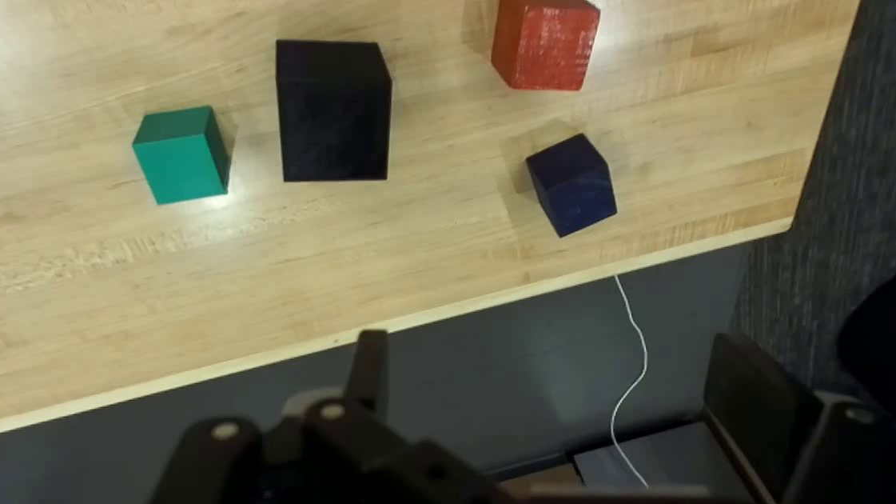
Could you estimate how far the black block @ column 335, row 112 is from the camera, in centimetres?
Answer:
34.1 centimetres
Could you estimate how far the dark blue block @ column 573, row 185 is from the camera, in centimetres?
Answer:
43.8 centimetres
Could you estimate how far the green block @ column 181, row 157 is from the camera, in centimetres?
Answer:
36.8 centimetres
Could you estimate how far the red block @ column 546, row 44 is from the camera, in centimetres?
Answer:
36.0 centimetres
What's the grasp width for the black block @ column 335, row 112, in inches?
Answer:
2.5 inches
